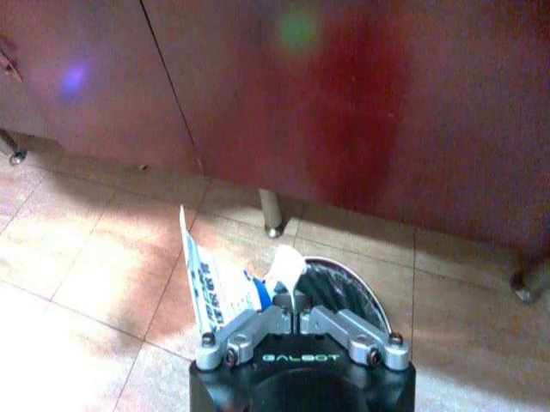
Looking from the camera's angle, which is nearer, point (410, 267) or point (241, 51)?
point (241, 51)

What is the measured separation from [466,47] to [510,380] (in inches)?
21.21

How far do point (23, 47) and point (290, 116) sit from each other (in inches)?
21.78

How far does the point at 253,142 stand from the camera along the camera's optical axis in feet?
1.695

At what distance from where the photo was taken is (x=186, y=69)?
1.492 ft

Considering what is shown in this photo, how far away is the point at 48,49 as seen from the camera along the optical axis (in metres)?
0.535

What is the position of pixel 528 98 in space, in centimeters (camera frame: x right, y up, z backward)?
(29.3, 9.9, -32.1)

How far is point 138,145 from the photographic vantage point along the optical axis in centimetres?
64.2

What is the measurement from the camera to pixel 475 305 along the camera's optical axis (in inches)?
24.76

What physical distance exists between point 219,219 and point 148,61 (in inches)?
16.93

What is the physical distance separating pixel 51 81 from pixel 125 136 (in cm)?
16.3

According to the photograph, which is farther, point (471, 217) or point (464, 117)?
point (471, 217)

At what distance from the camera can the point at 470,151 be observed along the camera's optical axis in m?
0.388

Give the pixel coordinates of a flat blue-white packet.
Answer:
(216,287)

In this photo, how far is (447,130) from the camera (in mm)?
379

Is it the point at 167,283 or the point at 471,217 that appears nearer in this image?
the point at 471,217

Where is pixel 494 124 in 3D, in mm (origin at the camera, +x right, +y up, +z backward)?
(279, 84, -353)

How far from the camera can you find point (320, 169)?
19.97 inches
